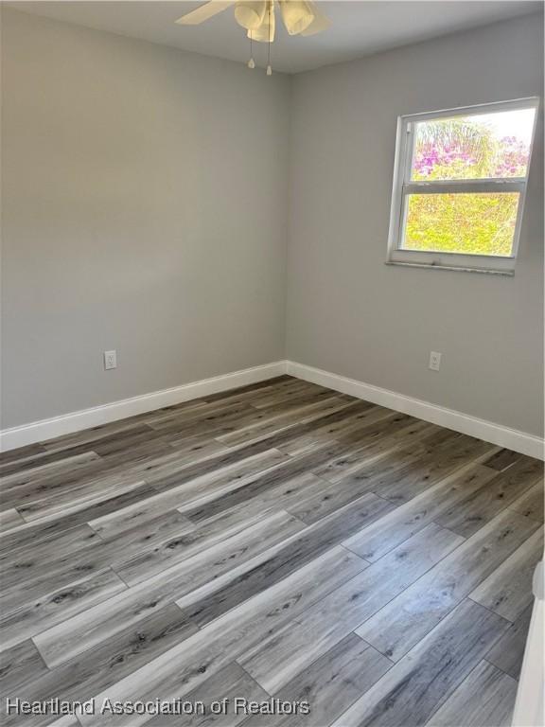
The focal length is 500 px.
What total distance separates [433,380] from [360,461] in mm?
862

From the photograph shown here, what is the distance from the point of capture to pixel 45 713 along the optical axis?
1.42m

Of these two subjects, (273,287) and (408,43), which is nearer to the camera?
(408,43)

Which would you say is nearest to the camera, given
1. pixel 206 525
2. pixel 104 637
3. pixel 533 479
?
pixel 104 637

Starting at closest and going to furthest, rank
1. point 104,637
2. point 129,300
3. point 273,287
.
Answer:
point 104,637 < point 129,300 < point 273,287

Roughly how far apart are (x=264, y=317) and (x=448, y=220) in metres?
1.62

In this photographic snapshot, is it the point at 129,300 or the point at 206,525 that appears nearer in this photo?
the point at 206,525

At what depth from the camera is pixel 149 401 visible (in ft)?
11.5

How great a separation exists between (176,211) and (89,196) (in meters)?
0.60

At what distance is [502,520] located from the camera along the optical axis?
234 cm

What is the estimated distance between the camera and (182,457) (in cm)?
288

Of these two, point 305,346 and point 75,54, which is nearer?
point 75,54

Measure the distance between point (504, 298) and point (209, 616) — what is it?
7.54 feet

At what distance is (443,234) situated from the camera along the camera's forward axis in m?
3.16

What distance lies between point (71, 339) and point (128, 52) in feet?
5.65

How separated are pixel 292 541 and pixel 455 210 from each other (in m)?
2.19

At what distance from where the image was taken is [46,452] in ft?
9.57

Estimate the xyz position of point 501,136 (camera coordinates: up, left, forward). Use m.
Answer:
(1.27, -1.28, 2.80)

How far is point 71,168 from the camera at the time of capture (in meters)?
2.86

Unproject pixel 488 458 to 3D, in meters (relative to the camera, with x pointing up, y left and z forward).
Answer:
(-0.55, -1.26, 2.91)

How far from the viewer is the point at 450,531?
2.27 metres

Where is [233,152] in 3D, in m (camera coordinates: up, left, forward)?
(1.51, 0.28, 3.59)

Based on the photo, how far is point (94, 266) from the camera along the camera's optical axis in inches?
121
